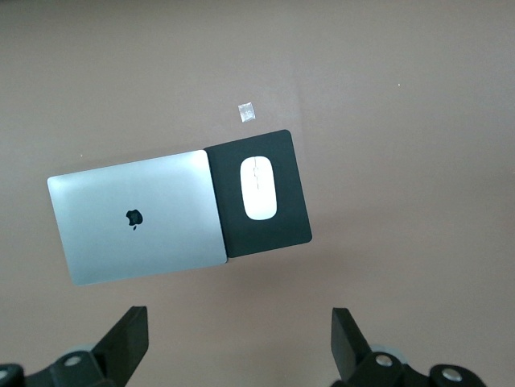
Is a small cleared corner of the counter enough for the white mouse if it's enough for the silver laptop?
A) yes
B) no
=> A
The silver laptop should sit in the middle of the final image. Adding canvas is not allowed, only trimming: which side, right or left?
A) left
B) right
=> B
Suppose a gap were cut just big enough for the silver laptop to drop through. Could the white mouse be dropped through it?
A) yes
B) no
=> A
If the silver laptop is tapped gently on its left side as the camera sees it, so it shifts a bit, are the white mouse and the silver laptop further apart or closer together afterwards?
A) further apart
B) closer together
=> B
